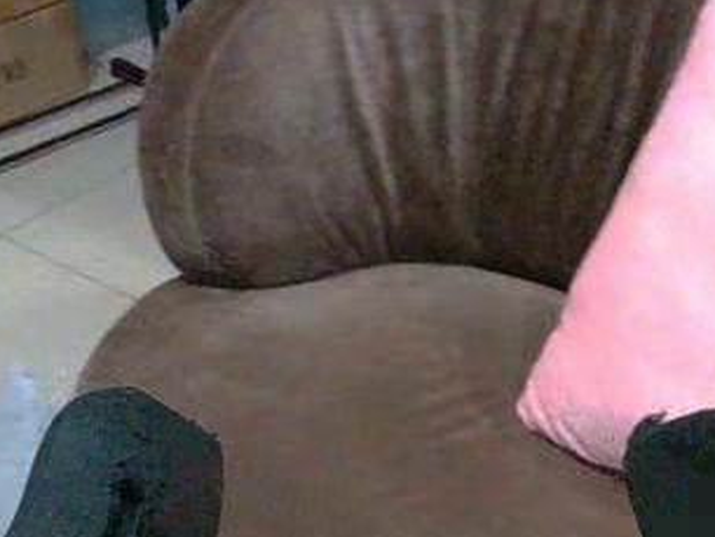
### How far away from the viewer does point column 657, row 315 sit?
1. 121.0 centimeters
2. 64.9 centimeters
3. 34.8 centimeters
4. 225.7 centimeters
2.

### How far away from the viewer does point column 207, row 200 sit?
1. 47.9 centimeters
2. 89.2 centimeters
2.

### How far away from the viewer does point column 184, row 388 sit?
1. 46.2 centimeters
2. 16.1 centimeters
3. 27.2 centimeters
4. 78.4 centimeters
4.

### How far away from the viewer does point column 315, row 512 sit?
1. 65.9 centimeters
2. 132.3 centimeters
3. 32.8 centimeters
1.

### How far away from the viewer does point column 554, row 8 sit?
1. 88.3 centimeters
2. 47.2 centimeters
1.

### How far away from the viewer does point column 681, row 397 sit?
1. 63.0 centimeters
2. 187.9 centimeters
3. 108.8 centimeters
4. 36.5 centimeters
1.

